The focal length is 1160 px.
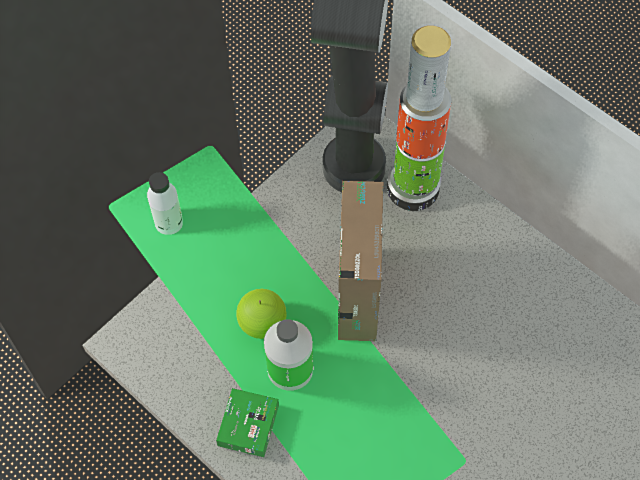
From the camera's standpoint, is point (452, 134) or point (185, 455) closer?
point (452, 134)

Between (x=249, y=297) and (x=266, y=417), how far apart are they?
0.180 meters

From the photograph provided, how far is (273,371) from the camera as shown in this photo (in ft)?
5.518

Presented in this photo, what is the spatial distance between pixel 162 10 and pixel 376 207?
0.626 metres

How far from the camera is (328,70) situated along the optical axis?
3.049 metres

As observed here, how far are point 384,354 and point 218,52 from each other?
0.784m

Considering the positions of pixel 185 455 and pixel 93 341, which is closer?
pixel 93 341

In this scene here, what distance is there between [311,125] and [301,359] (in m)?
1.406

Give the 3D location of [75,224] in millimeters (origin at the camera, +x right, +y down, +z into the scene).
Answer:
(-471, -30, 2237)

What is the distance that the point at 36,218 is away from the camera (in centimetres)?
211.8

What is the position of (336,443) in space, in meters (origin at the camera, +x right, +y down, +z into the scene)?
(0.024, 0.295, 1.687)

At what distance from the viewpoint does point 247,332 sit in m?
1.731

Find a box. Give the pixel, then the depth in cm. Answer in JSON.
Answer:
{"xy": [247, 422], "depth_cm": 167.5}

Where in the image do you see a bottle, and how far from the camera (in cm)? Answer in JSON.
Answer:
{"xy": [289, 354], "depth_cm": 163.0}

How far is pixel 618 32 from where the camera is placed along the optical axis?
310.0cm

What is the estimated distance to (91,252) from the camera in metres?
2.354

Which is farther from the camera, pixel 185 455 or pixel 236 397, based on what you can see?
pixel 185 455

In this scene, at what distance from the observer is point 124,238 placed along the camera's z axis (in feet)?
7.955

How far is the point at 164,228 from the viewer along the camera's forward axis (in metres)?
1.836
